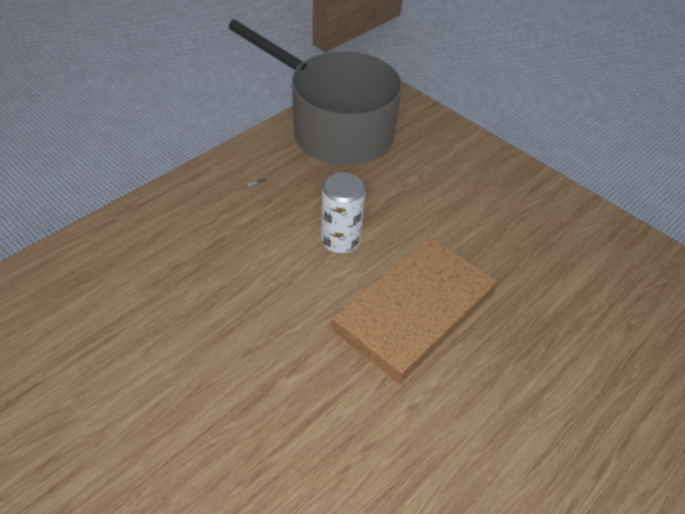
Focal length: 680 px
How far is the spot at pixel <485, 283> away from the box at <413, 308> in metres?
=> 0.125 meters.
As seen in the photo, which lies farther from the camera: the pot at <339, 94> or the can at <343, 212>?
=> The pot.
Work out how far the box at <413, 308> is from the camera's viewpoint. (Unit: metres)
=> 0.991 meters.
What's the as-the-crow-flies distance from the pot at <339, 94> to the can at <343, 212> in metres?
=> 0.419 meters.
Depth of the spot at pixel <483, 293> from the viewer in metres?
=> 1.015 meters.
Next: the spot at pixel <466, 296> or the spot at pixel <594, 500>, which is closer to the camera?
=> The spot at pixel <594, 500>.
Is it the case that the spot at pixel <101, 419> lies farther from the camera than the spot at pixel <322, 241>?
=> No.
